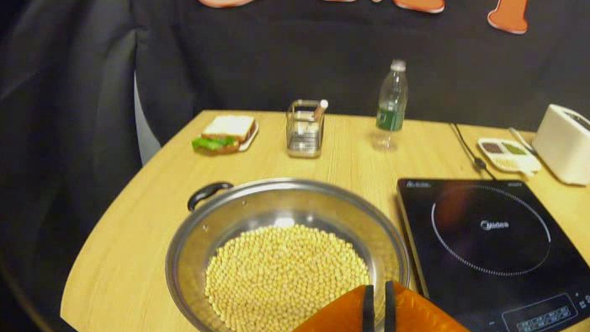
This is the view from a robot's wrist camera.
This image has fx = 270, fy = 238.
Measure how far the induction cooktop at [499, 255] and the white toaster at [571, 143] are from each other. Roughly is fine.
Between the induction cooktop at [499, 255] and the white toaster at [571, 143], the distance is 422 mm.
Find the depth of the sandwich plate at [225, 134]. Roughly is fine.
From where the picture was taken, the sandwich plate at [225, 134] is about 597 mm away.
For this image, determine the depth of the induction cooktop at [499, 255]. Roughly is fine.
The induction cooktop at [499, 255] lies at roughly 253 mm from the camera.
I want to know how far the divided dish at [508, 155] is from pixel [400, 49]. Roughly is fine.
Taking depth into account, the divided dish at [508, 155] and pixel [400, 49] are 450 mm apart.
What distance separates the pot at [288, 261] from the sandwich plate at [225, 134]? Roughly is fine.
The Euclidean distance from the pot at [288, 261] to the sandwich plate at [225, 134] measures 373 mm.
